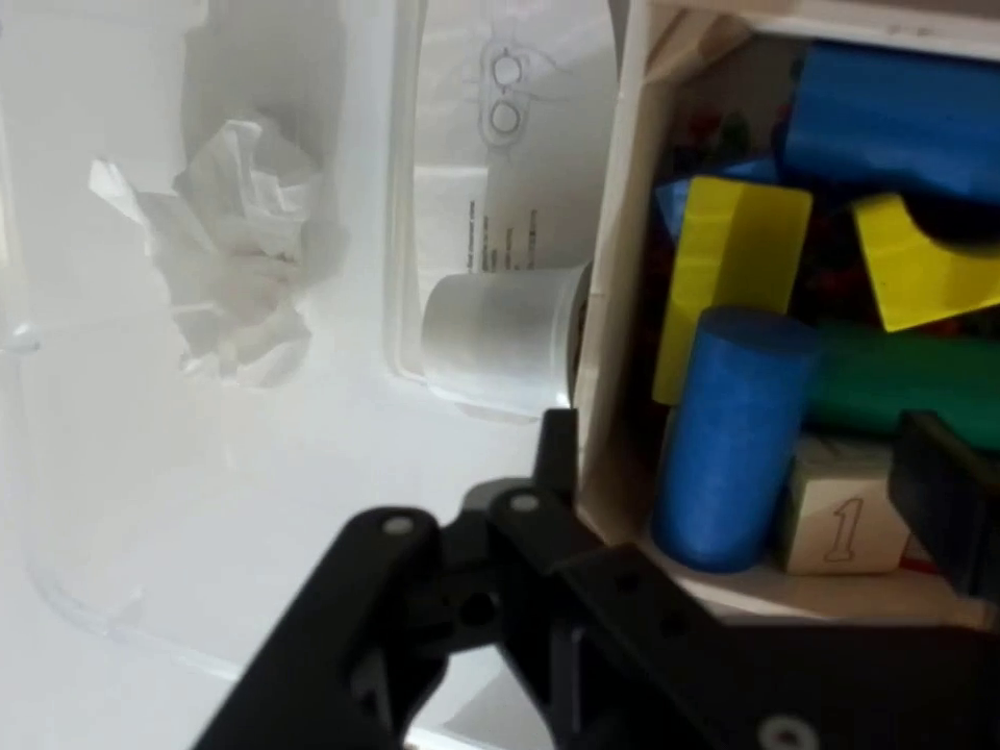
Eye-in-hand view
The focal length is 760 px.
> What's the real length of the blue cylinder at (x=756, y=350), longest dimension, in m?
0.065 m
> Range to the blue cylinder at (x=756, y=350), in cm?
16.7 cm
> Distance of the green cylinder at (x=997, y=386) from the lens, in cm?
18.4 cm
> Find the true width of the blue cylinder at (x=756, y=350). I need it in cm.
2.9 cm
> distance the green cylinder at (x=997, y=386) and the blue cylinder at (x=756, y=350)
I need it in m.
0.064 m
